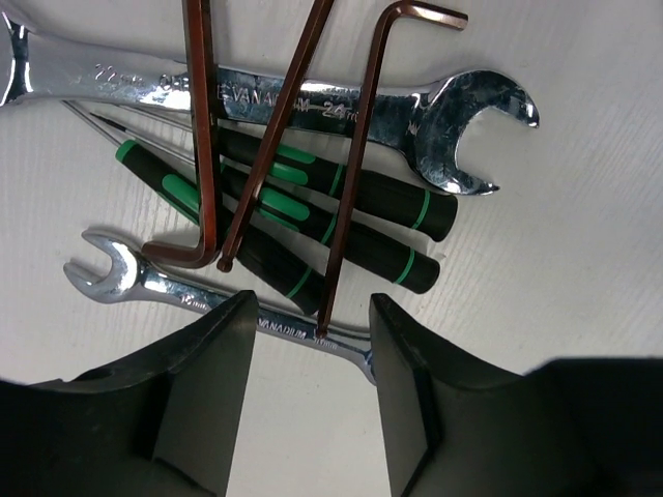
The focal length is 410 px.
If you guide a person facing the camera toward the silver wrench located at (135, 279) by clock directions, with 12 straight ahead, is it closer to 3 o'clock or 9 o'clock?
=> 3 o'clock
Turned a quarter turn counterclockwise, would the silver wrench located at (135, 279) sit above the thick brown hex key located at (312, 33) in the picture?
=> no
